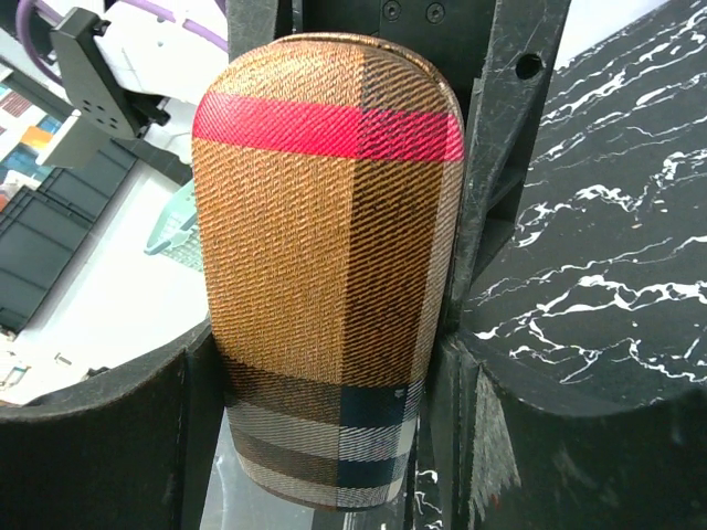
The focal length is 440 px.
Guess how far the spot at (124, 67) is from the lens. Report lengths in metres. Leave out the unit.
0.321
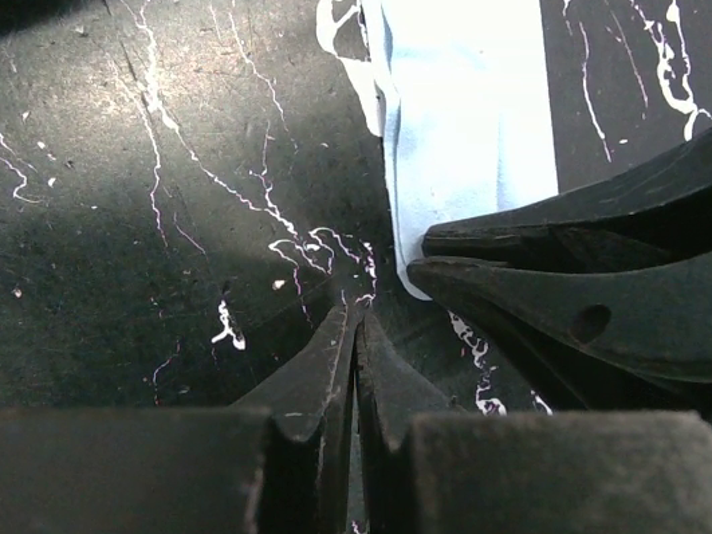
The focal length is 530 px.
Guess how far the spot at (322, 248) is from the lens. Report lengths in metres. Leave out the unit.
0.164
